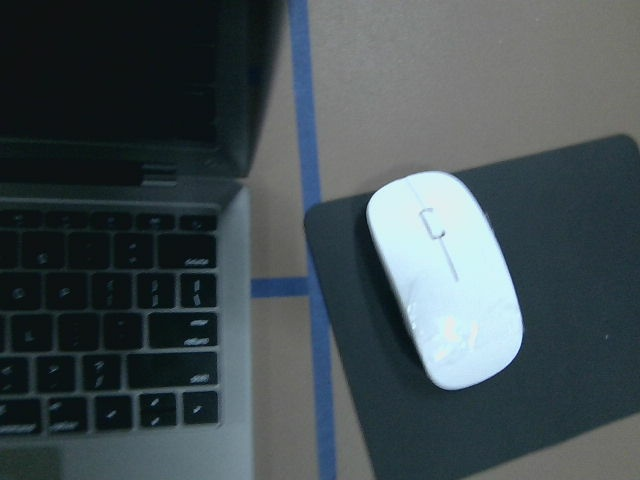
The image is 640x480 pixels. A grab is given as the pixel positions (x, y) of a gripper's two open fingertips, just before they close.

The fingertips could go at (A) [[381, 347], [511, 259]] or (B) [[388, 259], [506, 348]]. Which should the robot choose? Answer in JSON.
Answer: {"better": "A", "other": "finger_hits_object"}

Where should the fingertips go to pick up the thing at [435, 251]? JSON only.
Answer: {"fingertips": [[370, 306], [504, 249]]}

